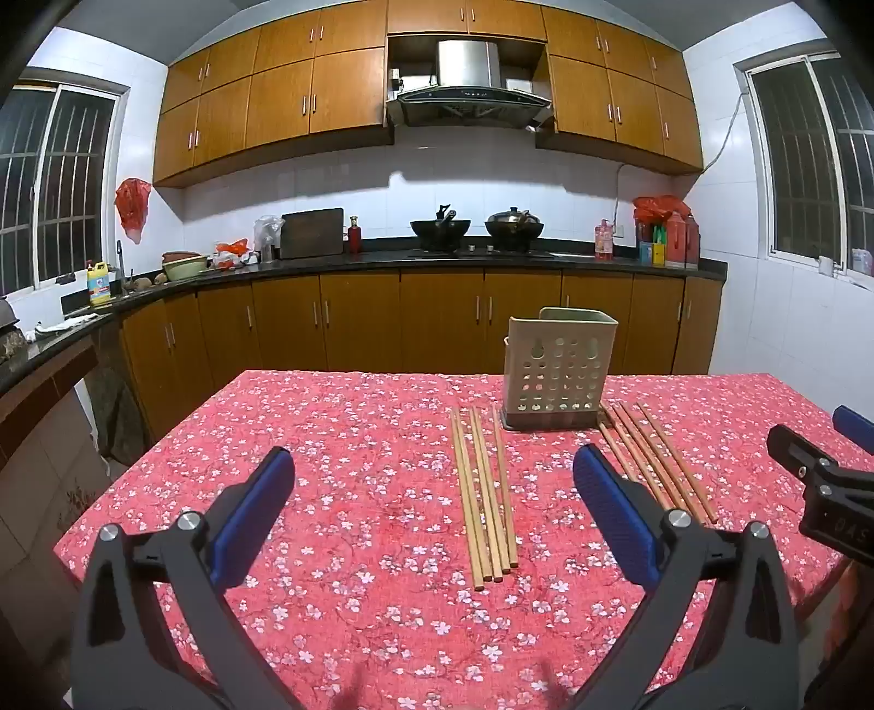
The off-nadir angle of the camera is 70 deg.
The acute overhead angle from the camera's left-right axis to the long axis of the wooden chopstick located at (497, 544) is 90 deg.
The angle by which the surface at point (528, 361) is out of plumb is 2 deg.
